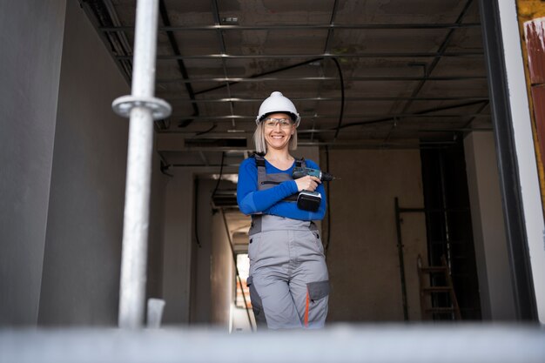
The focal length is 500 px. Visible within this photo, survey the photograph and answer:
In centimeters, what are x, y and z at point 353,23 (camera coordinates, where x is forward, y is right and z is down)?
(401, 65, -126)

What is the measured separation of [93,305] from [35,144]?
81.3 inches

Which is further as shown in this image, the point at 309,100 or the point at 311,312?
the point at 309,100

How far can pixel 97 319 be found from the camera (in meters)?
3.91

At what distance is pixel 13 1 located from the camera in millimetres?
1972

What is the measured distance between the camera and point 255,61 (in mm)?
5051

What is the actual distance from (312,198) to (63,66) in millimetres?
2147

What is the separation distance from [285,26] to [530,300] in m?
3.03

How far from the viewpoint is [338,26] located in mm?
3990

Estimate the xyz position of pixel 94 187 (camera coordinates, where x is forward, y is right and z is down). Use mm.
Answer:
(3854, -1372, 47)

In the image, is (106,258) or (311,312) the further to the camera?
(106,258)

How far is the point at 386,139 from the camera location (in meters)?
7.18

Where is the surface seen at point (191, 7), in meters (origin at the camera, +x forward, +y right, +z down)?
(4.17, -0.67, -1.45)

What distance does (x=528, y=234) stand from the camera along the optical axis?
1.66m

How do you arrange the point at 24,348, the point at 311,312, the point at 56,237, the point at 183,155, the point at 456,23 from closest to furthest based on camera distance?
the point at 24,348, the point at 311,312, the point at 56,237, the point at 456,23, the point at 183,155

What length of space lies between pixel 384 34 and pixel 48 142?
10.9 ft

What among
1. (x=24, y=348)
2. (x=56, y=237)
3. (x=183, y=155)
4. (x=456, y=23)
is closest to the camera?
(x=24, y=348)

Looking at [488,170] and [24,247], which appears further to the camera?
[488,170]

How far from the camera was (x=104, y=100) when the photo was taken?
13.8 ft

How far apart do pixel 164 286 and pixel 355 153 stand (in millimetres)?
3387

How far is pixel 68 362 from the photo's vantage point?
0.57 m

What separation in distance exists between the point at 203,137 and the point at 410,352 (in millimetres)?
5936

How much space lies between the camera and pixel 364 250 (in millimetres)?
7238
